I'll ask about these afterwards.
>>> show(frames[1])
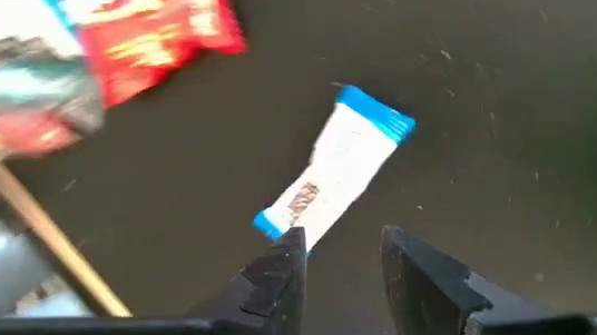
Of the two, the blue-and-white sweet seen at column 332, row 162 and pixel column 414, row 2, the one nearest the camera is pixel column 414, row 2.
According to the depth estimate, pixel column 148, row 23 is 16.8 centimetres from the camera.
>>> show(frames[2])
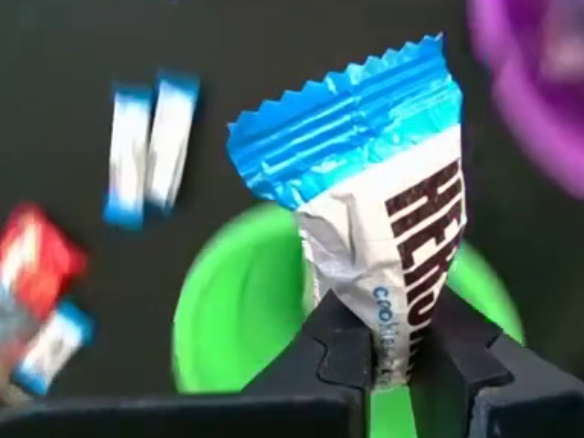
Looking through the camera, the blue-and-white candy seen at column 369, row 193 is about 6.7 centimetres away.
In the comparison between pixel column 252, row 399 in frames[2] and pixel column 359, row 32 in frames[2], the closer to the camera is pixel column 252, row 399 in frames[2].
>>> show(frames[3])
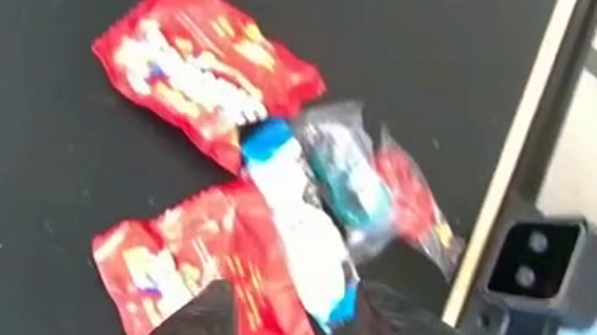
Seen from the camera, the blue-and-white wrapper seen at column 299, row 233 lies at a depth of 24.0 centimetres.
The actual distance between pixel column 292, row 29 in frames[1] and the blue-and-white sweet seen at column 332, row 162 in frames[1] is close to 6.4 centimetres.
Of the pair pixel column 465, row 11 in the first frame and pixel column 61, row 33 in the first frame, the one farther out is pixel column 61, row 33 in the first frame.
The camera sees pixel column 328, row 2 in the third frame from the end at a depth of 15.8 centimetres.
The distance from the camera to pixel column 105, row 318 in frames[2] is 45.4 centimetres.
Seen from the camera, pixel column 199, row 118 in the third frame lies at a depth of 22.4 centimetres.
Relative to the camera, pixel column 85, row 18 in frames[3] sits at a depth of 22.8 centimetres.
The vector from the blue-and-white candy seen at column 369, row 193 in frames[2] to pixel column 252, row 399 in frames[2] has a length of 3.7 centimetres.
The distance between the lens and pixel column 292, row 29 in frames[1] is 16.6 centimetres.
